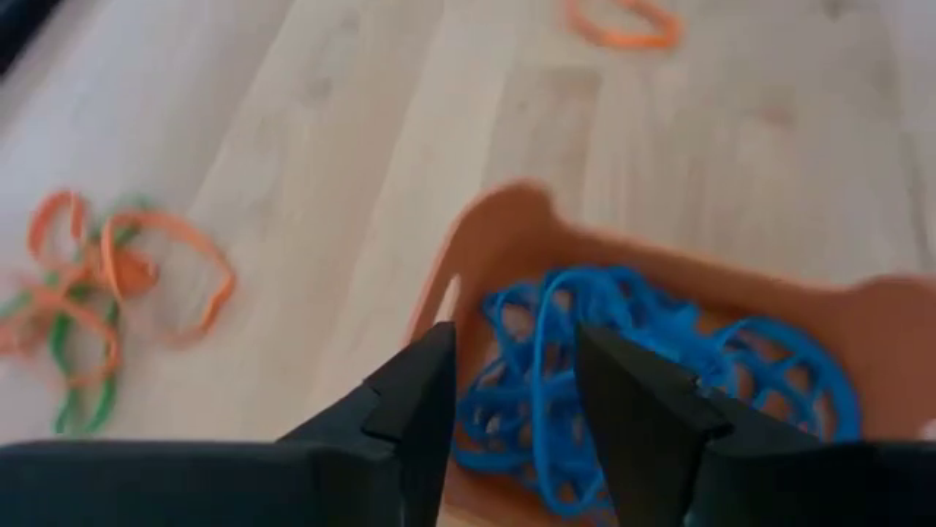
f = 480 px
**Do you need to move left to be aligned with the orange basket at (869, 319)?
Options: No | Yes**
No

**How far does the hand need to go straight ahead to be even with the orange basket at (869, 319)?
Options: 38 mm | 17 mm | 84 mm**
38 mm

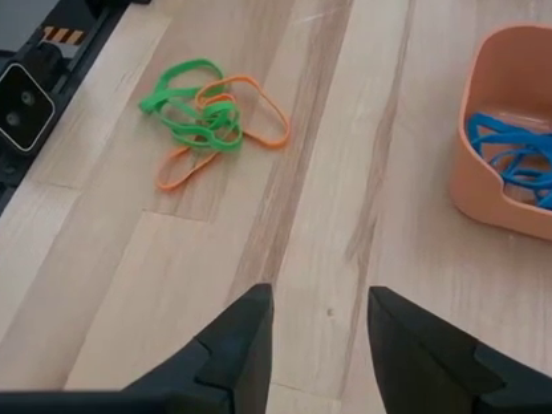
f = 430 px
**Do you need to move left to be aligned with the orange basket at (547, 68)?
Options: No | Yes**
No

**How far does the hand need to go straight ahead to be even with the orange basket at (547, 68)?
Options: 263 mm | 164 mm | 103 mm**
164 mm

